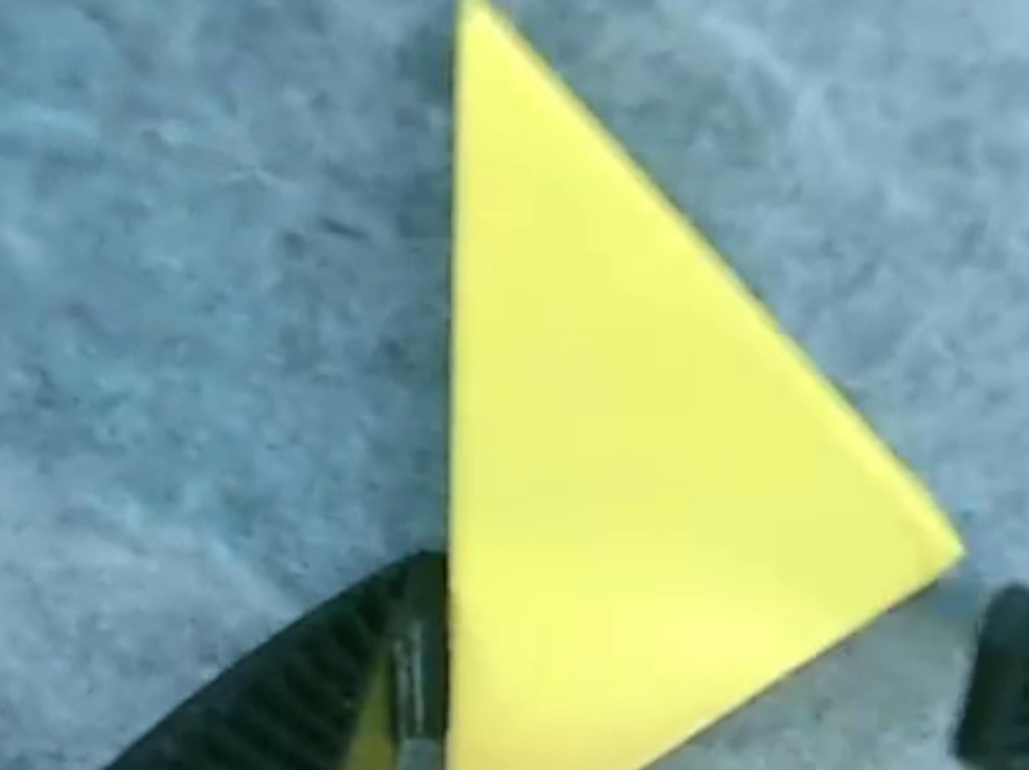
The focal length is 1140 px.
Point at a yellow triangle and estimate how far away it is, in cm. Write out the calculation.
Position in the image: (680, 515)
Endpoints: (453, 438), (881, 443)
Span in pixels = sqrt((881 - 453)^2 + (443 - 438)^2) = 428 px
Real span ≈ 3.9 cm
Distance = focal length * real span / span in pixels = 1140 * 3.9 / 428 = 10.4 cm
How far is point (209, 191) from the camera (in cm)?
10.5
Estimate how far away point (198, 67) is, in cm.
9.9
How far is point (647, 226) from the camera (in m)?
0.095
